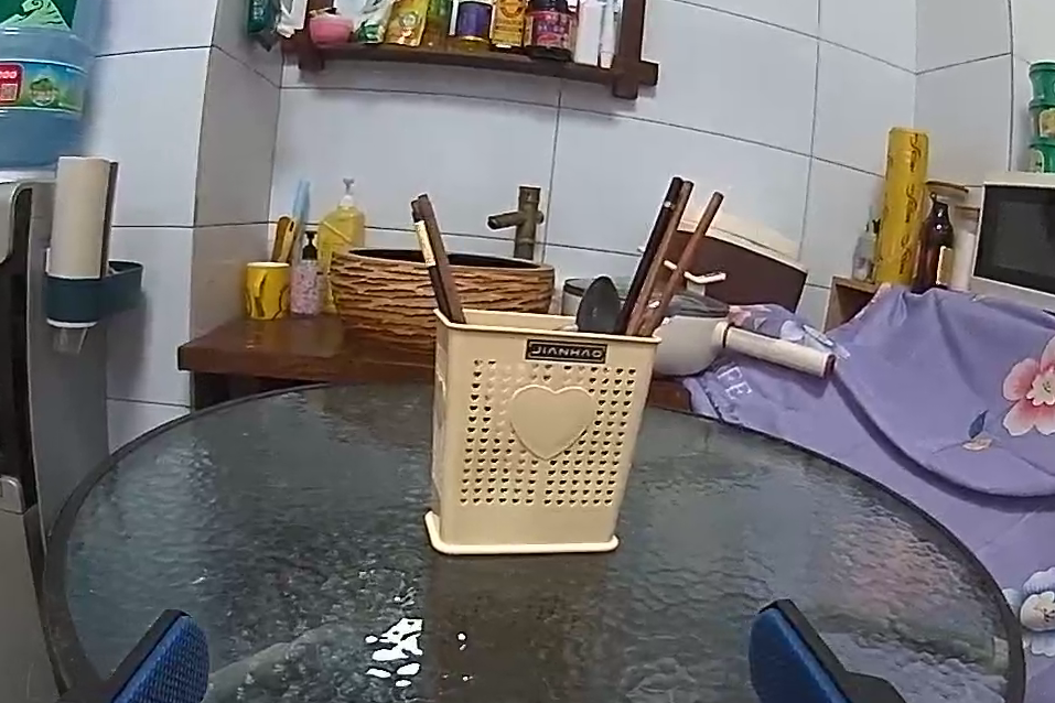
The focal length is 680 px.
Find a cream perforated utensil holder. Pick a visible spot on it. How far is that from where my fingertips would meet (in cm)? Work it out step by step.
Where the fingertips would meet: at (479, 592), depth ≈ 13.1 cm
Cream perforated utensil holder: at (539, 403), depth ≈ 42.7 cm
Forward = object depth − fingertip depth = 42.7 − 13.1 = 29.6 cm
Right of the fingertips ≈ 3.7 cm
Down from the fingertips ≈ -4.3 cm
Total distance = √(forward² + right² + down²) = √(29.6² + 3.7² + (-4.3)²) = 30.1 cm
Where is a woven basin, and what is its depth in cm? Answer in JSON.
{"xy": [380, 289], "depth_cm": 101.4}
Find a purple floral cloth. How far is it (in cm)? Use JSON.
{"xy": [1042, 443], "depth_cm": 69.3}
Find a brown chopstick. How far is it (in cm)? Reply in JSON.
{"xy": [436, 259], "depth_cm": 45.1}
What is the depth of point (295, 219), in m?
1.317
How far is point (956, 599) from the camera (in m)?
0.419
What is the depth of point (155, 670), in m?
0.093
